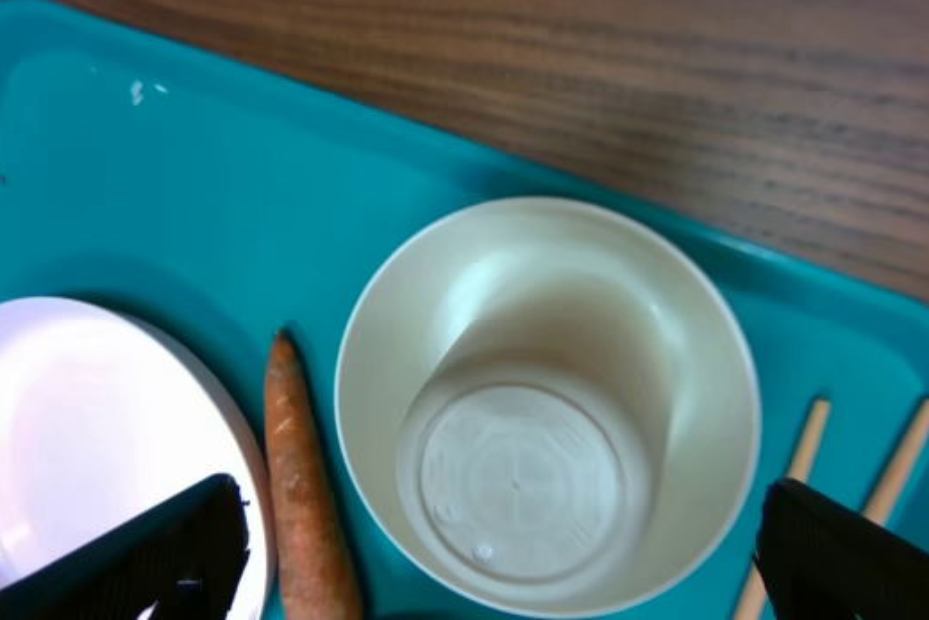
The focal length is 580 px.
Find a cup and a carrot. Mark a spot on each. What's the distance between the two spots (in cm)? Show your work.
Cup: pixel (547, 395), depth ~ 11.6 cm
Carrot: pixel (317, 574), depth ~ 21.0 cm
Gap across the image ~ 11.1 cm
Depth gap = 21.0 - 11.6 = 9.4 cm
Total distance = sqrt(gap across the image**2 + depth gap**2) = sqrt(11.1**2 + 9.4**2) = 14.5 cm
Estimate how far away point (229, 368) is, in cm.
23.6
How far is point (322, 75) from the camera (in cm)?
21.4
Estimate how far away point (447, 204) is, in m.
0.206
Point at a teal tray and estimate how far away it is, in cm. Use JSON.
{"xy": [170, 188], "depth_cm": 23.2}
